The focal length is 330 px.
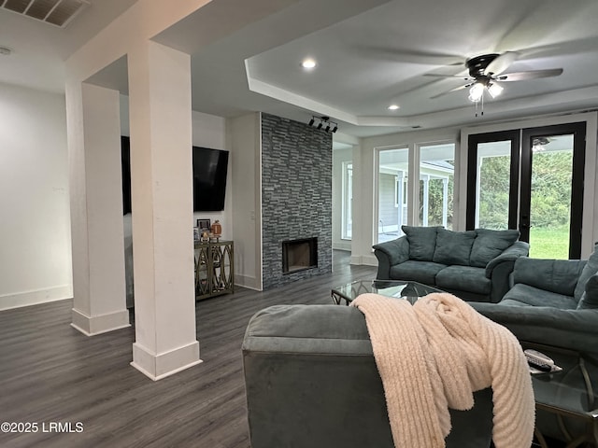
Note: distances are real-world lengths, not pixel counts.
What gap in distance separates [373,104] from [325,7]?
2.94 meters

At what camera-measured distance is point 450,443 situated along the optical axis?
917 millimetres

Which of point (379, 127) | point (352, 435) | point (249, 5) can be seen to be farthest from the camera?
point (379, 127)

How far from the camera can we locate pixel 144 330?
241cm

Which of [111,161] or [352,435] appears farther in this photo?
[111,161]

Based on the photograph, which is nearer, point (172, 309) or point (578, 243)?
point (172, 309)

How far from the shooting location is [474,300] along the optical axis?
372cm

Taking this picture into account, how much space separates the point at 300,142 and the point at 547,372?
177 inches

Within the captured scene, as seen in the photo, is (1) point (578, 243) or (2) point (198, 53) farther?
(1) point (578, 243)

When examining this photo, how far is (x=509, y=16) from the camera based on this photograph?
97.5 inches

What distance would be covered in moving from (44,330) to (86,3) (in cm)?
289

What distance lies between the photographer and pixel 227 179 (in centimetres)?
509

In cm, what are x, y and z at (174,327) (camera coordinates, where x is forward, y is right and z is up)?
(240, -91, -75)

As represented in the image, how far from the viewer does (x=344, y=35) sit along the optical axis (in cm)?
275

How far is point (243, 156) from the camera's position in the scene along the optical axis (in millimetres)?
4910

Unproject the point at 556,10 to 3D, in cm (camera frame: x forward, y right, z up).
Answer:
(240, 186, 155)

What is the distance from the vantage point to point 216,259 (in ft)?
14.9

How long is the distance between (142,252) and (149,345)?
672mm

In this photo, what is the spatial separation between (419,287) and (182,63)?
2864 millimetres

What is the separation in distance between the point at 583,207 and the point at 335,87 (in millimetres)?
3879

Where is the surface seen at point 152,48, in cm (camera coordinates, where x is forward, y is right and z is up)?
(223, -98, 119)

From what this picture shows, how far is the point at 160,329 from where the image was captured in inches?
91.3

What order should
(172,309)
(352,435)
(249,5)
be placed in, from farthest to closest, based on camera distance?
1. (172,309)
2. (249,5)
3. (352,435)
